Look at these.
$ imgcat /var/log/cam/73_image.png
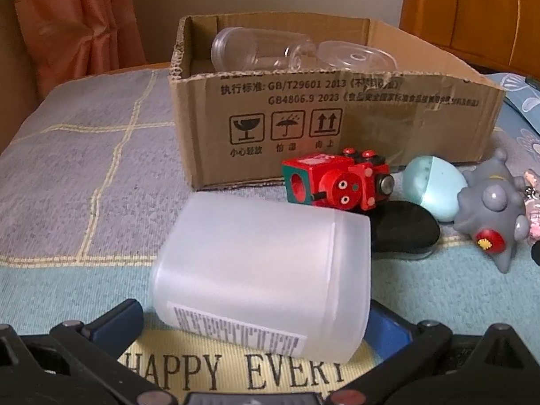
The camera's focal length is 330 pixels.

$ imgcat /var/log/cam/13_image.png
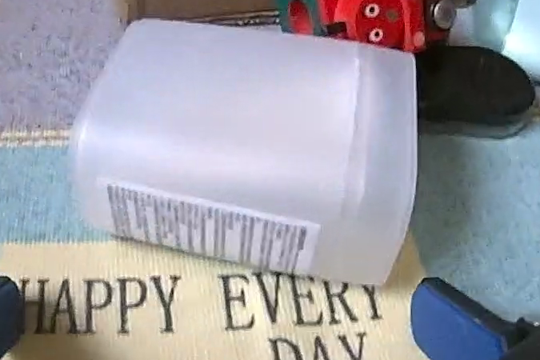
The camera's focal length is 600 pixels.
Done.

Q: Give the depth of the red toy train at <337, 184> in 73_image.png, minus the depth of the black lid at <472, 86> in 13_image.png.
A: -0.035 m
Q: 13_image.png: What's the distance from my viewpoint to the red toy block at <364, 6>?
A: 0.182 m
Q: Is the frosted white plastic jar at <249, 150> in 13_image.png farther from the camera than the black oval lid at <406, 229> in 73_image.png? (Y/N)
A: N
